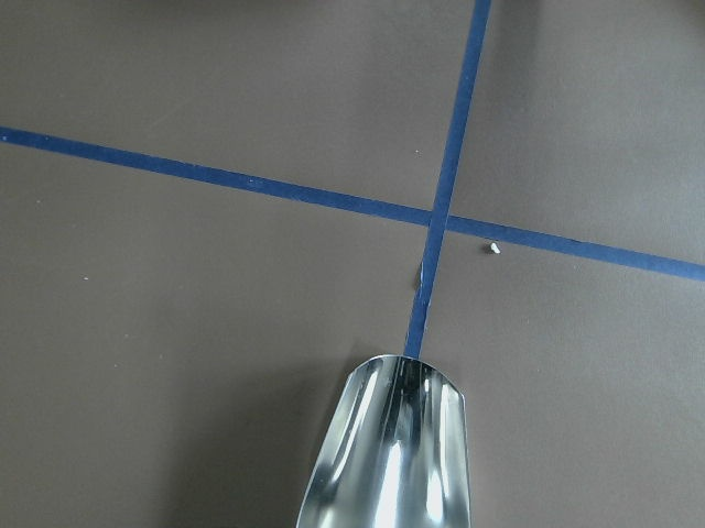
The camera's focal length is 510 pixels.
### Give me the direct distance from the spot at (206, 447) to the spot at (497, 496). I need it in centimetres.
18.5 cm

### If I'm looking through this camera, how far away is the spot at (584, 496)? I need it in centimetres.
31.8 cm

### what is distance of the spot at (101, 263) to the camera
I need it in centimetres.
32.8 cm

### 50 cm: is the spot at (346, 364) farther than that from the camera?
no

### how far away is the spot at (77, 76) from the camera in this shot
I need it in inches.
13.1 in

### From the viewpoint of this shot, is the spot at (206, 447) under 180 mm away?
no

